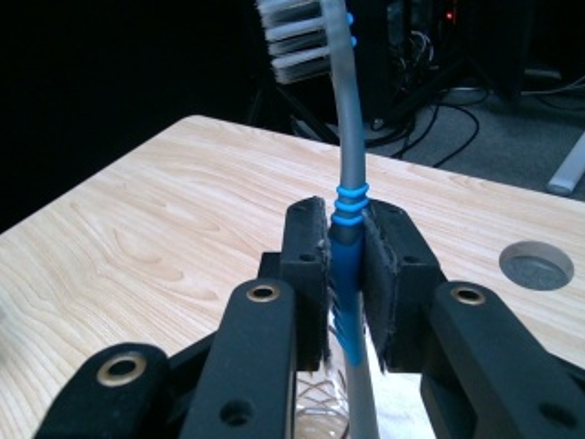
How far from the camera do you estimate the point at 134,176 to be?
0.545 metres

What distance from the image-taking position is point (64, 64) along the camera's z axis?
0.918m

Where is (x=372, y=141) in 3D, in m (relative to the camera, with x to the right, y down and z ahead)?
(0.335, -0.326, 1.656)

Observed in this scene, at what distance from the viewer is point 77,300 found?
0.386 m

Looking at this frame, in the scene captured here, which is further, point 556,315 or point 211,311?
point 211,311

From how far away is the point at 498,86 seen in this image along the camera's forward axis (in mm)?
1576

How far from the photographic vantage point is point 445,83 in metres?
1.765

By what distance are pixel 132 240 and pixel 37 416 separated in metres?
0.183

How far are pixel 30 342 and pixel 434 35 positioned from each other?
1871 mm

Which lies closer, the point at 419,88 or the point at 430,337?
the point at 430,337

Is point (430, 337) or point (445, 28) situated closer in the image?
point (430, 337)

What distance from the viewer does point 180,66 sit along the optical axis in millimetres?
1163

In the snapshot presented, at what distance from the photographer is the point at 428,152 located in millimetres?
1522

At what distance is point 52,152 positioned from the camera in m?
0.933

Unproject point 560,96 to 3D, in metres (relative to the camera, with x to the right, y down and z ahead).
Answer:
(1.128, -0.520, 1.612)

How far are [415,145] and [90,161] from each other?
45.64 inches

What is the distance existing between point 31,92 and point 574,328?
3.396 ft

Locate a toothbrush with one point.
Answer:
(342, 138)
